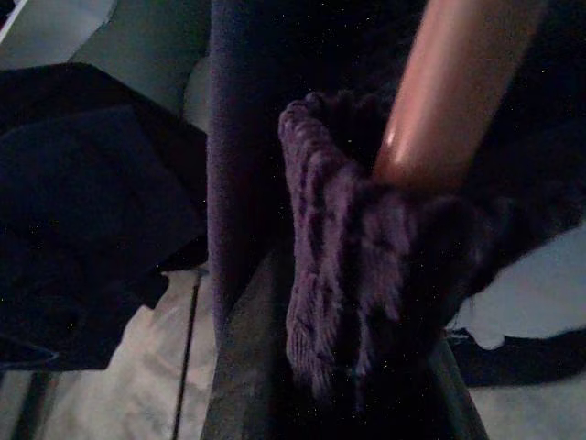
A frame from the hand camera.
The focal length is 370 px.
Estimate the distance between the camera and the spot at pixel (161, 192). Report lengths in cm. Number only.
Answer:
41.6
Based on this photo, what's the distance between the spot at pixel (103, 244) and the spot at pixel (248, 203) in cm? Number only.
Answer:
37.8
How far off is the spot at pixel (173, 226) from whoever took this picture in cm? Number only.
Answer:
44.4
Camera-to-pink bar at (457, 82) range in cm? Number only.
Answer:
4.7
Okay, the spot at pixel (247, 313) versus the spot at pixel (248, 203): which one's closer to the camera?
Answer:
spot at pixel (247, 313)
From where this photo was taken, how far away is the spot at pixel (103, 244) in cm? Number only.
Answer:
40.4
